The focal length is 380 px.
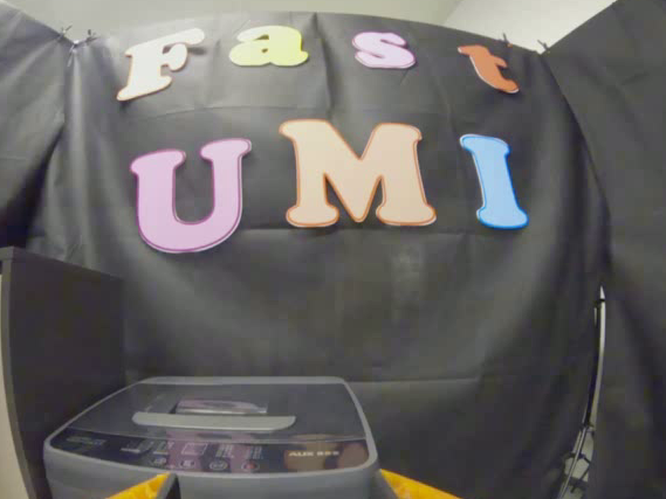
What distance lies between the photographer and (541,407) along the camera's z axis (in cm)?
78.8

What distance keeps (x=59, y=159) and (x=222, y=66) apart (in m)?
0.535

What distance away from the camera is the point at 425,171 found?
876 millimetres

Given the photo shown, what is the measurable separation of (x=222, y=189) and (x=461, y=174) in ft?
1.830

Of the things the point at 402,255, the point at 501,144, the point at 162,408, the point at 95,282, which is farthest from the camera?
the point at 501,144

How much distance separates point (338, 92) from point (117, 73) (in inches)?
26.76

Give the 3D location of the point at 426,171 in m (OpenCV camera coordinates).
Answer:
(0.222, -0.218, 0.876)

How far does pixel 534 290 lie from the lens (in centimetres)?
83.1

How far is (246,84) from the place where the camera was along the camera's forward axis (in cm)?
92.4

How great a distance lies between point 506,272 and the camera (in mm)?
838

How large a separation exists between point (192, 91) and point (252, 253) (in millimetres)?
559

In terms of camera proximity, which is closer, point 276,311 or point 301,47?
point 276,311

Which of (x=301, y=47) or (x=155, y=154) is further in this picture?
(x=301, y=47)

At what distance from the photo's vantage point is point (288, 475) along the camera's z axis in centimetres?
28.3

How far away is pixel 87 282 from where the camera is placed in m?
0.470

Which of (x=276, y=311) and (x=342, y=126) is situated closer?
(x=276, y=311)

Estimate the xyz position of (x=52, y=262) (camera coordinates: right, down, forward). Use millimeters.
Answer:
(-336, 0, 377)

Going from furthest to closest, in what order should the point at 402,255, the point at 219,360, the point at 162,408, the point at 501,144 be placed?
the point at 501,144 > the point at 402,255 > the point at 219,360 > the point at 162,408

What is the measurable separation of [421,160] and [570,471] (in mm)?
1094

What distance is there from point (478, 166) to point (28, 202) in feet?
3.666

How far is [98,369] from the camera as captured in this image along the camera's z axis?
0.472 metres

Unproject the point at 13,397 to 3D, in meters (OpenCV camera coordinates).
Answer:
(-0.325, 0.157, 0.262)

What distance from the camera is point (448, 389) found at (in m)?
0.760
